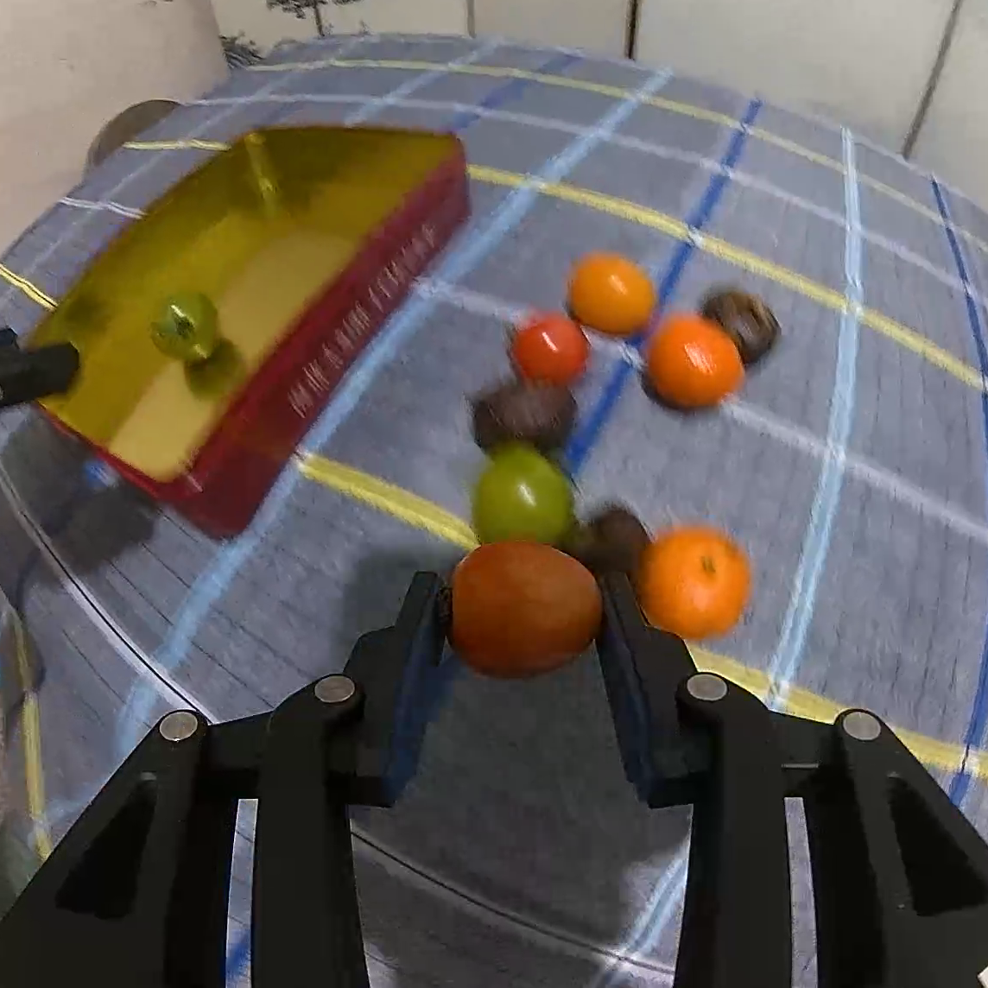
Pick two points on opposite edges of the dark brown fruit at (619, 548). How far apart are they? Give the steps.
True size ≈ 2.1 cm
Opposite edges: (587, 522), (639, 565)
Size in the image = √((639 - 587)² + (565 - 522)²) = 67 px
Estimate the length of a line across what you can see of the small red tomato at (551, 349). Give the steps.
True size ≈ 3.0 cm
Opposite edges: (511, 349), (588, 349)
Size in the image = 588 - 511 = 77 px
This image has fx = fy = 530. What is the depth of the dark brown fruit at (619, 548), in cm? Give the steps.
Distance from the camera = focal length · true size / size in the image = 530 · 2.1 / 67 = 16.6 cm
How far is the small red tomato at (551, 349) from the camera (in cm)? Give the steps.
Distance from the camera = focal length · true size / size in the image = 530 · 3.0 / 77 = 20.6 cm
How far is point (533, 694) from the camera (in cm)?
15.9
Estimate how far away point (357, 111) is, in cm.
39.4
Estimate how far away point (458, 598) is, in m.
0.105
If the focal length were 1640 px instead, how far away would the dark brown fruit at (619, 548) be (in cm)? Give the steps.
Distance from the camera = focal length · true size / size in the image = 1640 · 2.1 / 67 = 51.4 cm
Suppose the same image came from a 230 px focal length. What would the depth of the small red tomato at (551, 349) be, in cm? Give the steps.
Distance from the camera = focal length · true size / size in the image = 230 · 3.0 / 77 = 9.0 cm
